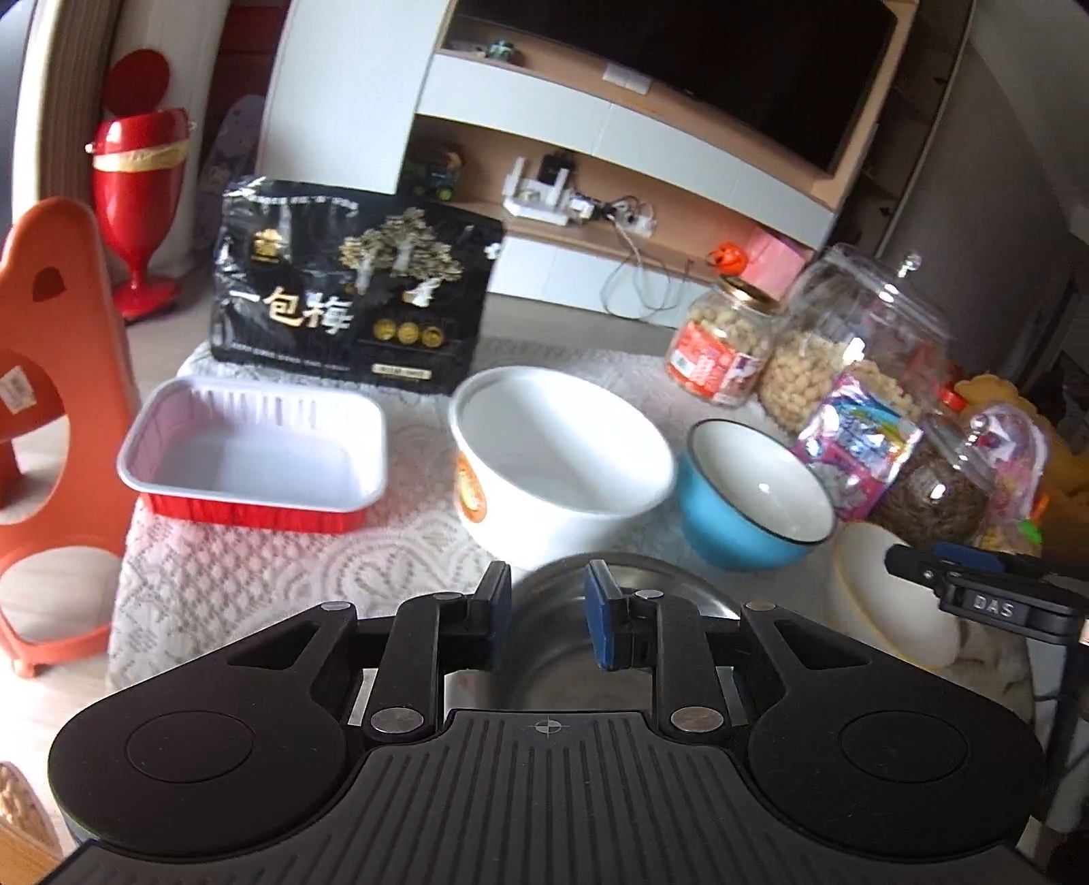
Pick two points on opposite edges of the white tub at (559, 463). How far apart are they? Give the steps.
Actual span: about 14.5 cm
Edge pixels: (454, 487), (656, 427)
Apparent span = sqrt((656 - 454)^2 + (487 - 427)^2) = 211 px
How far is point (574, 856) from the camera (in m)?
0.04
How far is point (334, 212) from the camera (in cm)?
33.5
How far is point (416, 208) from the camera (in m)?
0.35
